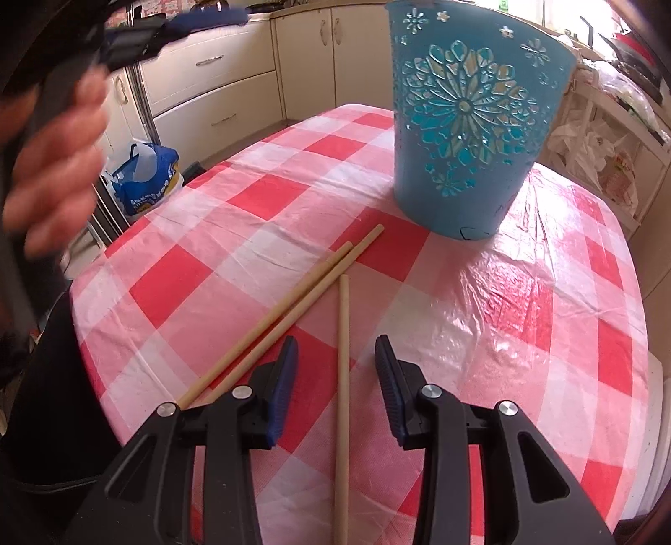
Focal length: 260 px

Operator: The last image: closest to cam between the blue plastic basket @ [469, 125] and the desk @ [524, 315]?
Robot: the blue plastic basket
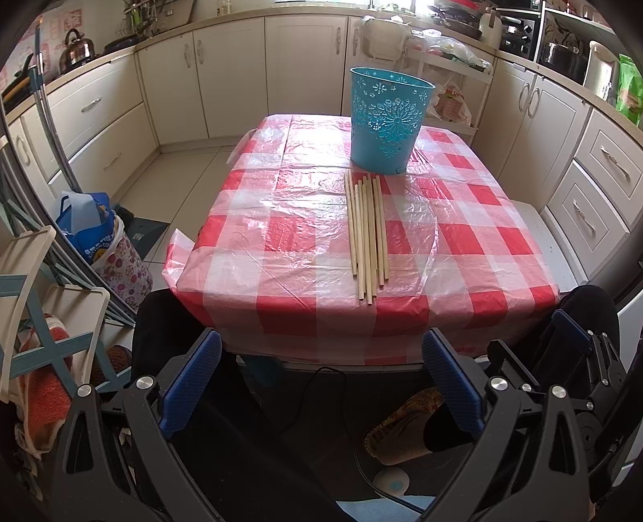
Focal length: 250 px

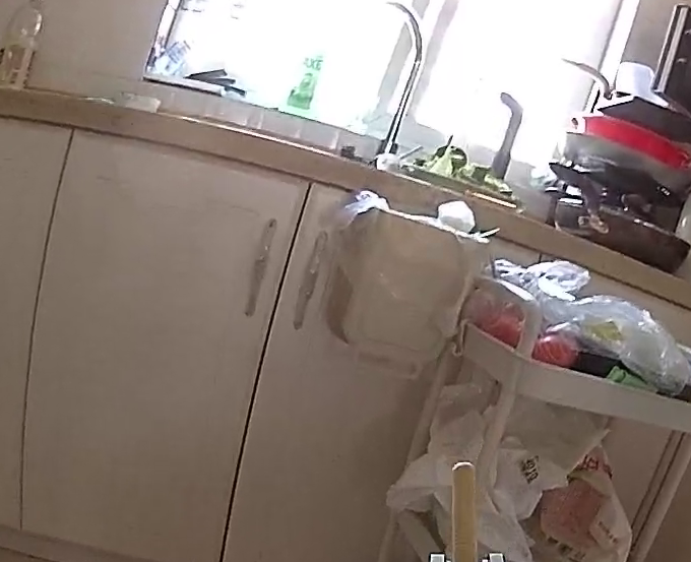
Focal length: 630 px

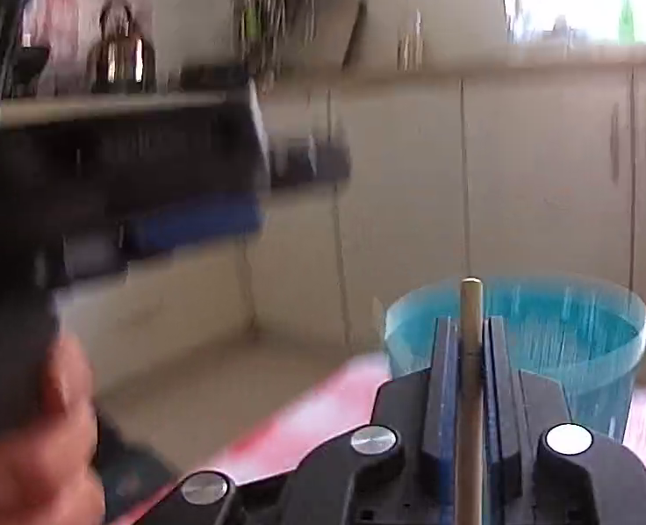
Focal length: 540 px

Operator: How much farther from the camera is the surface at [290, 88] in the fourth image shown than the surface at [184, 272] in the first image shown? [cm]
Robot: 124.5 cm
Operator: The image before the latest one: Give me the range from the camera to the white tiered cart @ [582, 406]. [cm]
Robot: 70.0 cm
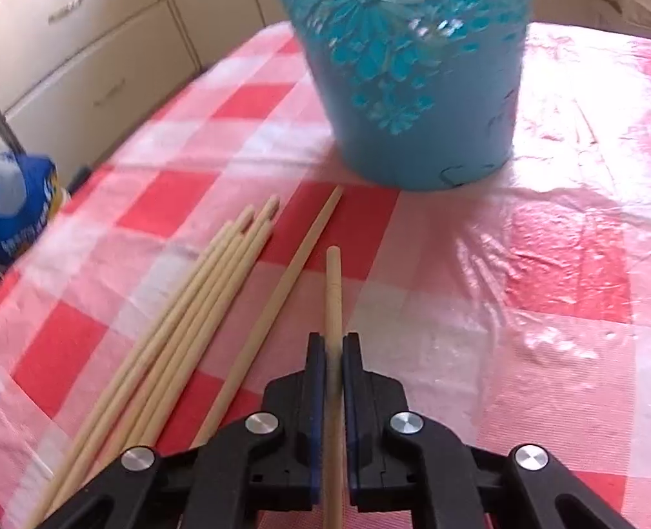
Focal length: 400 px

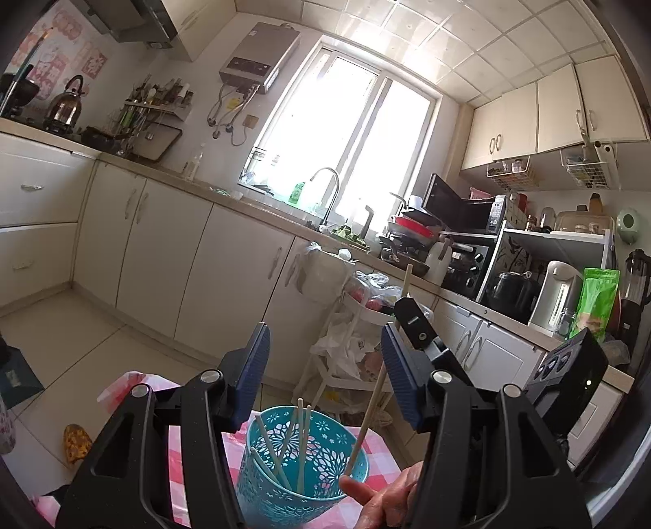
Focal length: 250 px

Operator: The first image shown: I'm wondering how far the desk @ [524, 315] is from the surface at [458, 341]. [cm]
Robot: 5.7 cm
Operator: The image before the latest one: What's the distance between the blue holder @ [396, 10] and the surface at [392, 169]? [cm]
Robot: 8.2 cm
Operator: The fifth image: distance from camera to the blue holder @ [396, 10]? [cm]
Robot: 11.4 cm
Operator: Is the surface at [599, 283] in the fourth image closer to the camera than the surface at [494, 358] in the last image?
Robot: no
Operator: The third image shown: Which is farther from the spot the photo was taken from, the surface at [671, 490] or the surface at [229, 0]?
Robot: the surface at [229, 0]
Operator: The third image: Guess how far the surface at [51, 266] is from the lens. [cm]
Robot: 89.2 cm
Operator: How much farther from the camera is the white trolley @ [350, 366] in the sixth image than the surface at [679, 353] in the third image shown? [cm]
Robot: 17.5 cm
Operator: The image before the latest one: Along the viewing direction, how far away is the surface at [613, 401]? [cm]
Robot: 10.3 cm
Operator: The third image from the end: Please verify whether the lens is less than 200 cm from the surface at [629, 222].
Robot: yes
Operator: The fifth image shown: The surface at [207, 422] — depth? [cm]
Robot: 13.2 cm
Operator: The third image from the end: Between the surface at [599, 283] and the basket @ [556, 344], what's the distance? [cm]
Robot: 85.2 cm
